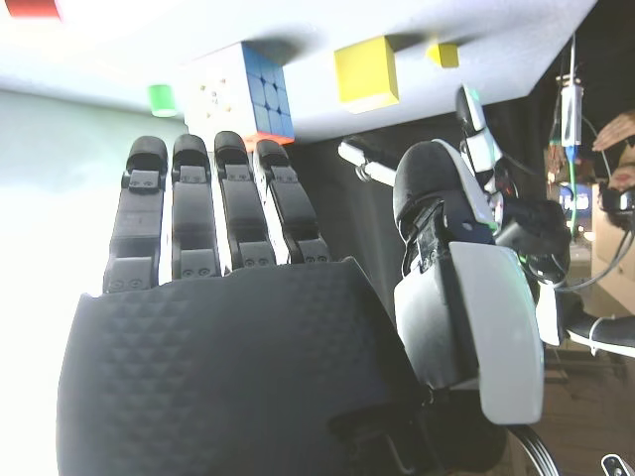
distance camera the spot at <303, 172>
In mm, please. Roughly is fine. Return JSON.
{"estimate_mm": 1043}
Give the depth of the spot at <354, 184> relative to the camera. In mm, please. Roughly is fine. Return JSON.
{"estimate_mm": 1030}
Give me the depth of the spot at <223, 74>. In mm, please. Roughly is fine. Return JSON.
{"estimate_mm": 337}
